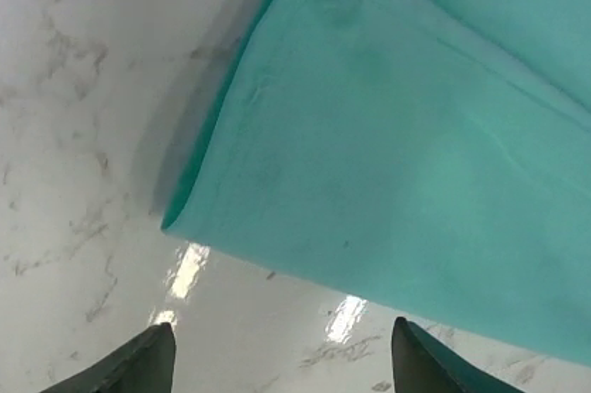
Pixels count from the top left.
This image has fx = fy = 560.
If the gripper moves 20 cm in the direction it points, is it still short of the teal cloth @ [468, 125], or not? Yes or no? No
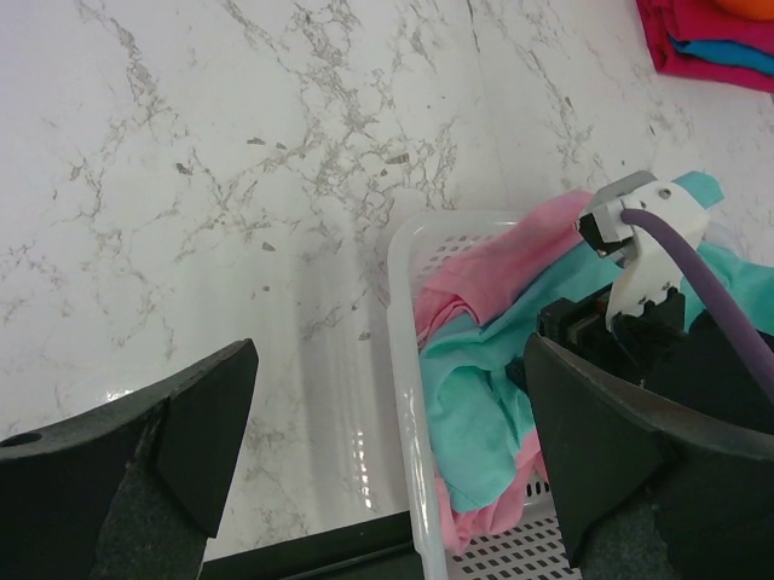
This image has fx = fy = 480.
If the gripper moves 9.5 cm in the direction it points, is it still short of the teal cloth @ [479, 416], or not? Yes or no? No
